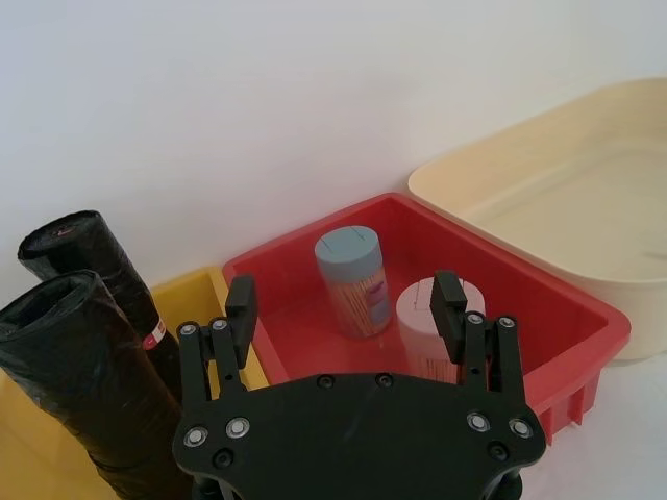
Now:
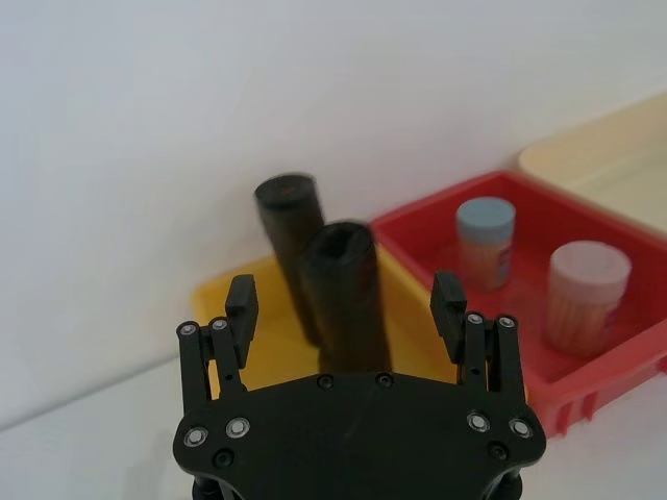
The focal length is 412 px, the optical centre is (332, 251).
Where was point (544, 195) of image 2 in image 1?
[427, 219]
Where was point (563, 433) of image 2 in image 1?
out of view
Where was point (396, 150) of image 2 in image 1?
[246, 178]
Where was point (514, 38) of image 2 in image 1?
[379, 45]
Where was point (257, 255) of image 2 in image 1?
hidden
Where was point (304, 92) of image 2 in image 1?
[101, 115]
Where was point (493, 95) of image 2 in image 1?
[365, 110]
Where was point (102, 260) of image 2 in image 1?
out of view
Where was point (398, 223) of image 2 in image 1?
[263, 261]
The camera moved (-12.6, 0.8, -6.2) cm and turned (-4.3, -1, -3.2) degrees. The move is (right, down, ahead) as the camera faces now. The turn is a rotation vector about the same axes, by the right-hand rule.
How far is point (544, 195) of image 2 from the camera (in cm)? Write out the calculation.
In image 1: (427, 219)
Lens distortion: small
Corrected for the turn = (427, 219) rotated by (4.3, 1, 3.2) degrees = (438, 193)
Disparity in x = 438 - 544 = -106 px
Pixels from centre = 438 - 332 = 106 px
Depth = (focal length · move right - pixels from centre · move ahead) / disparity = (412 · (-12.6) - 106 · (-6.2)) / (-106) = (-5191.2 - (-657.2)) / (-106) = -4534 / (-106) = 42.8 cm
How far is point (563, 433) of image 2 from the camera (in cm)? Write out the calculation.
In image 1: out of view, so can't triangulate
Depth by eye ≈ 28.4 cm
